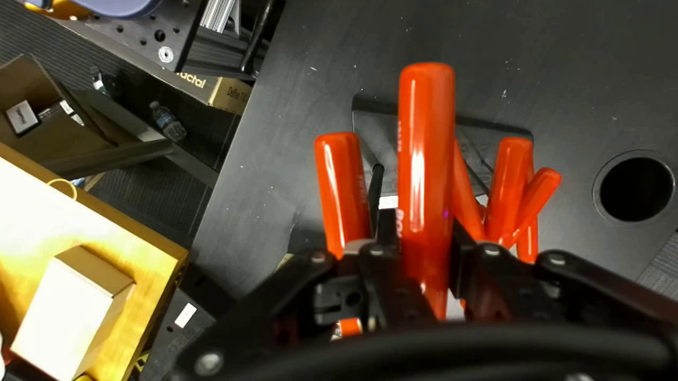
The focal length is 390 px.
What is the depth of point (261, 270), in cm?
51.7
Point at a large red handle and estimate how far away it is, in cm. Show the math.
Pixel: (427, 78)
Edges: (398, 190), (449, 191)
Apparent size = √((449 - 398)² + (191 - 190)²) = 51 px
Actual size ≈ 1.8 cm
Depth = focal length × actual size / apparent size = 390 × 1.8 / 51 = 13.8 cm
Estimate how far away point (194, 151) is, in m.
1.331
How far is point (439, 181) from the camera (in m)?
0.137
